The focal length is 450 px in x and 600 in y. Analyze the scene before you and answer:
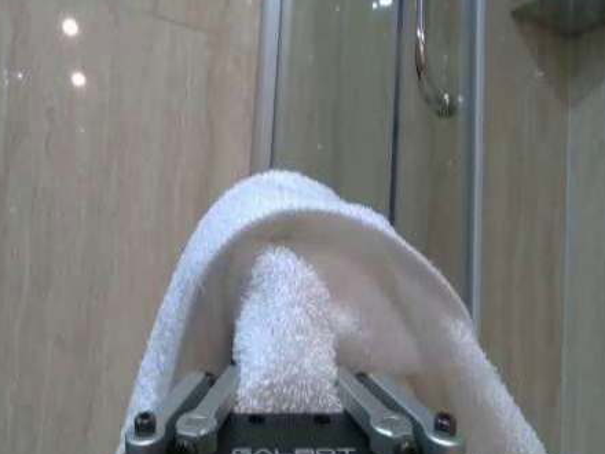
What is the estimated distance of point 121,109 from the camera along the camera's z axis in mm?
731

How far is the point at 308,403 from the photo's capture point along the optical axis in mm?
157

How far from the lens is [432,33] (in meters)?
0.468

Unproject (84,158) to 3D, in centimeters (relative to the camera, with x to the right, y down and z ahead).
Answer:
(-35.9, -8.4, 70.3)

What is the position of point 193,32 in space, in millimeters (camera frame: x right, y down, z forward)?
(-199, -265, 793)

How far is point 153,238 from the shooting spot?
2.454 ft

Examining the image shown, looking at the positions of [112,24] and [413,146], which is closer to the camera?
[413,146]

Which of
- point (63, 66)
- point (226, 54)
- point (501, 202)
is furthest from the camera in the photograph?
point (501, 202)

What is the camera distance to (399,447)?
0.126m

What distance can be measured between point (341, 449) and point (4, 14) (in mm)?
774

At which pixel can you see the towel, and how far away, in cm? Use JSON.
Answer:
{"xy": [288, 290], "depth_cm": 17.6}

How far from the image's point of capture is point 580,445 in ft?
3.512

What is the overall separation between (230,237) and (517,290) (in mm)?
1079

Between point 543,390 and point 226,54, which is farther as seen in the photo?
point 543,390

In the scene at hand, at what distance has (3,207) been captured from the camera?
648 millimetres

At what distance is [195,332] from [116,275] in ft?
1.968

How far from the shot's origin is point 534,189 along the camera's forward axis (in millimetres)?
1159
